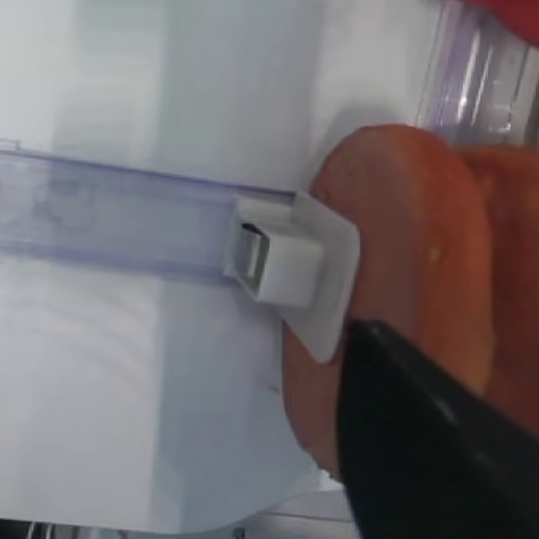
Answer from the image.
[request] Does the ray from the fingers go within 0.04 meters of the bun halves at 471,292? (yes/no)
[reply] No
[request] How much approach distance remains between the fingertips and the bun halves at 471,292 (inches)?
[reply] 1.6
